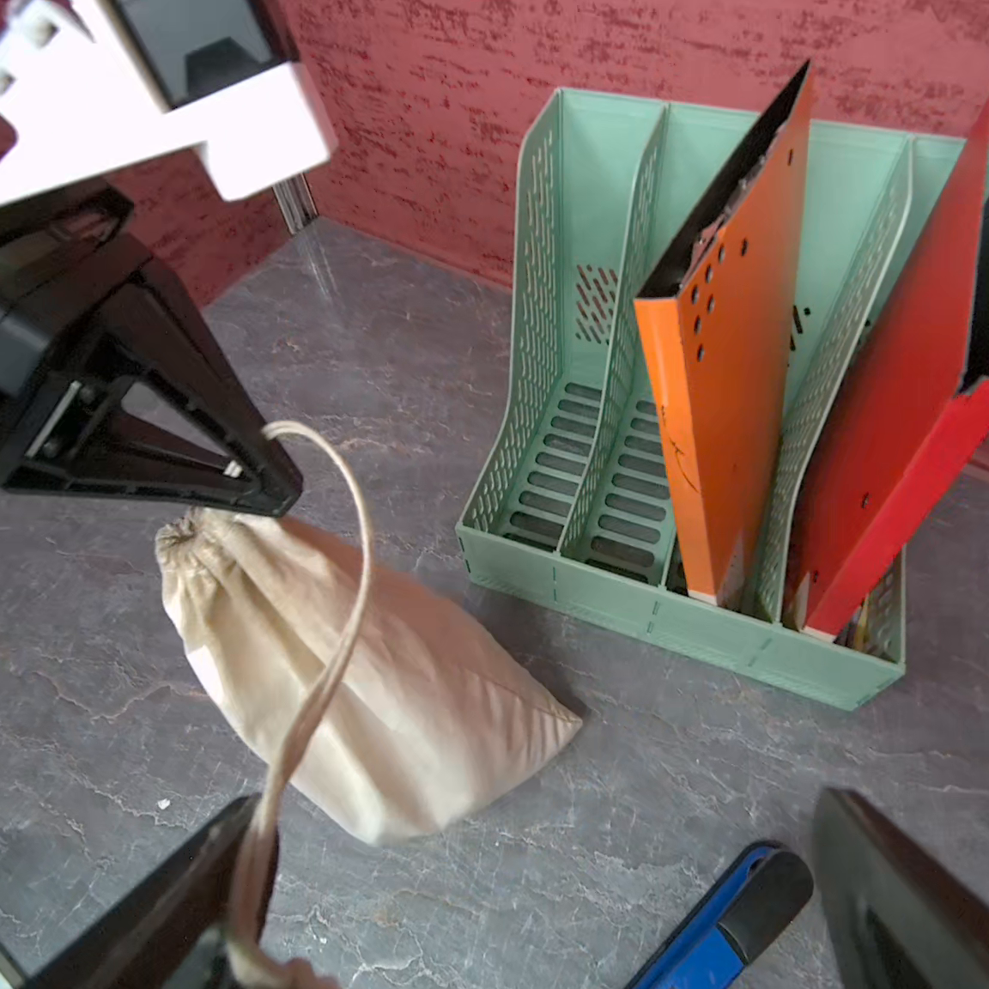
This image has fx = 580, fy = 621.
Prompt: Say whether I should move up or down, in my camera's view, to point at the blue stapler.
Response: down

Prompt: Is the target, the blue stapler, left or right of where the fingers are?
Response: right

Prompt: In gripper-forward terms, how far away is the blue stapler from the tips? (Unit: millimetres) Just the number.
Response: 132

